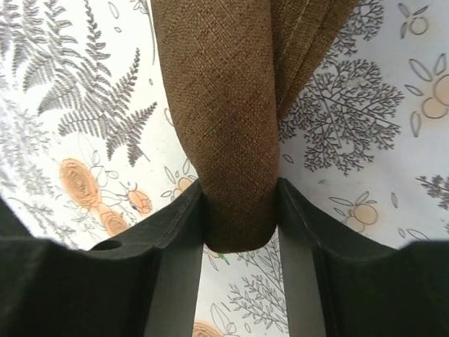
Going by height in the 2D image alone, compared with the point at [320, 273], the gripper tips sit higher.
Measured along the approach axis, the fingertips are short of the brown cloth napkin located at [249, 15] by 0.7 inches.
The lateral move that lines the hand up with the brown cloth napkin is 0.1 inches right.
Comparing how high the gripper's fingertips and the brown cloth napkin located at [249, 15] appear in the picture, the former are lower.
